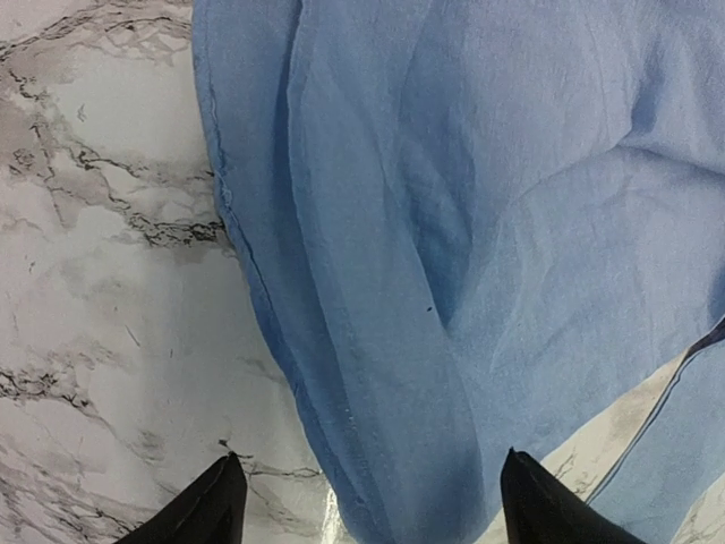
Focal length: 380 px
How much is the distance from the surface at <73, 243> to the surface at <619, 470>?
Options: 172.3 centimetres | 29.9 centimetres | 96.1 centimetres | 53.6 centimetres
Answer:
29.9 centimetres
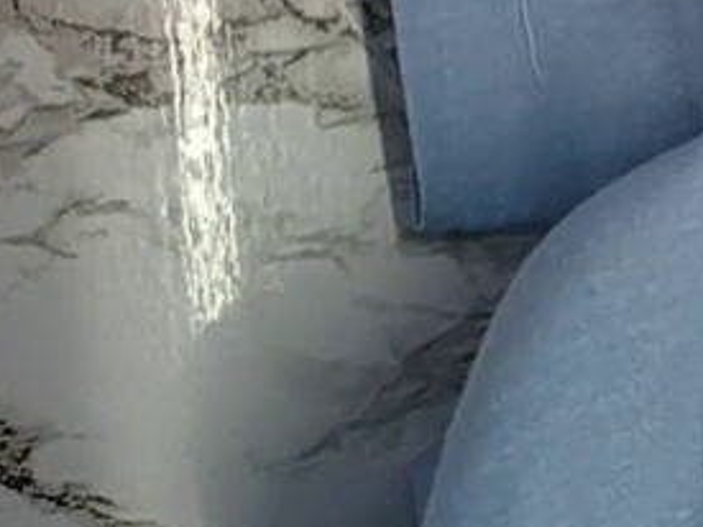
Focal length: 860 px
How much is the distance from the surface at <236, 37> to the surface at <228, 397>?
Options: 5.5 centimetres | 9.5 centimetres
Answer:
5.5 centimetres
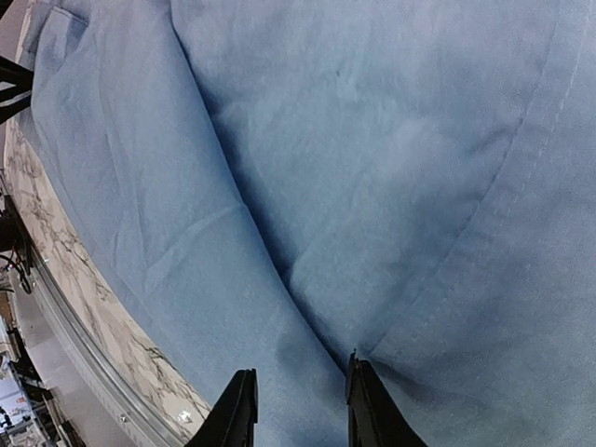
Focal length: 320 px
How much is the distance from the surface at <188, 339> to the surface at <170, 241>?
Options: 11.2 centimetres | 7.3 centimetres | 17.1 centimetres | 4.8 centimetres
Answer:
4.8 centimetres
